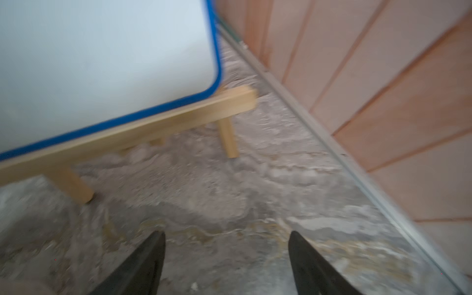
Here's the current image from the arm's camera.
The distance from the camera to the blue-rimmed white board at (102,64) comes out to 10.8cm.
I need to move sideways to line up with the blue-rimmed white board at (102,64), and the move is 8.3cm left.
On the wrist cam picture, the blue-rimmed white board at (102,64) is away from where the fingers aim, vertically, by 8.4cm up.
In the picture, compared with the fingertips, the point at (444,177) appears higher.
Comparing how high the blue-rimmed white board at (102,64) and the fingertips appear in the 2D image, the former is higher.
